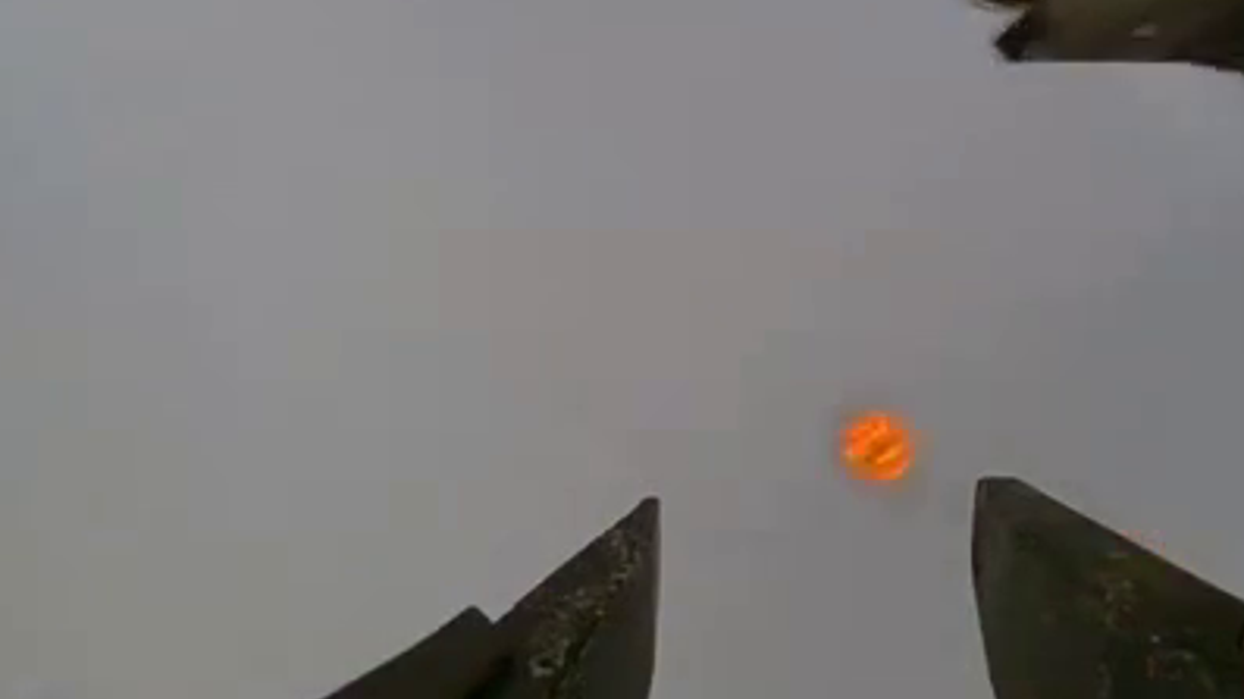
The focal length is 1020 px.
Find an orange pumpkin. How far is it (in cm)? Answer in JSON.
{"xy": [872, 446], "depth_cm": 35.5}
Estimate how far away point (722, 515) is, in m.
0.329
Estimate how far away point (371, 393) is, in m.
0.318
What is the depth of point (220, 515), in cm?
28.9
